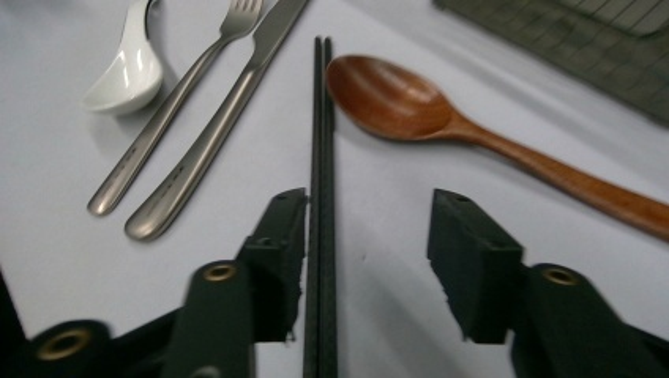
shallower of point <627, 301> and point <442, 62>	point <627, 301>
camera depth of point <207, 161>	16.9cm
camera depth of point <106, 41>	23.2cm
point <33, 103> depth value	20.9cm
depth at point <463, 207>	8.9cm
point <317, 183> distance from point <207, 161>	5.7cm
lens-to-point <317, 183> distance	15.7cm
